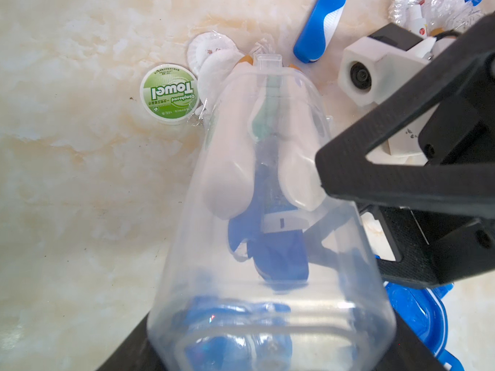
**Question:** For my lab report, what is the width of the compressed-towel disc? (in centimetres)
**Answer:** 4.5 cm

**Question:** Estimate how far from the lens the marble tabletop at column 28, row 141 is. (in centimetres)
**Answer:** 17.7 cm

